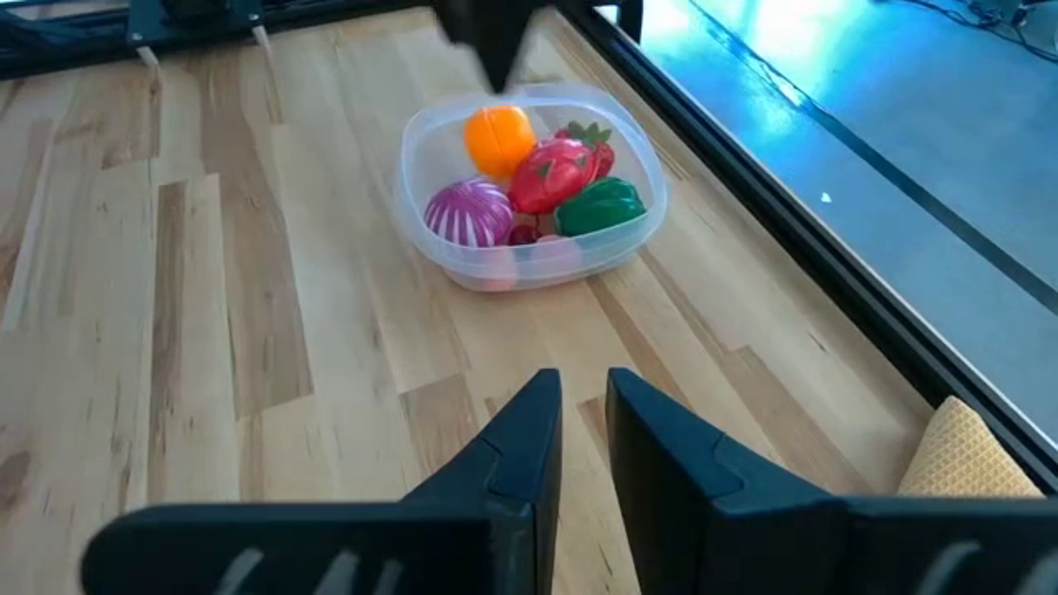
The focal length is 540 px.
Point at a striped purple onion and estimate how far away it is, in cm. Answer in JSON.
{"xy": [468, 215], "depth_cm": 34.6}
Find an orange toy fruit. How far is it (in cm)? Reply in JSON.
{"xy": [498, 131], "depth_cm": 37.5}
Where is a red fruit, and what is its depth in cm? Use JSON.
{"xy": [556, 171], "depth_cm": 35.5}
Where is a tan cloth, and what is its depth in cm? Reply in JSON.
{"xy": [964, 465], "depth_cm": 25.3}
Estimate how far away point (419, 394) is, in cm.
30.6
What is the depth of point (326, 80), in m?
0.505
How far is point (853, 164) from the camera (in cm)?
186.2
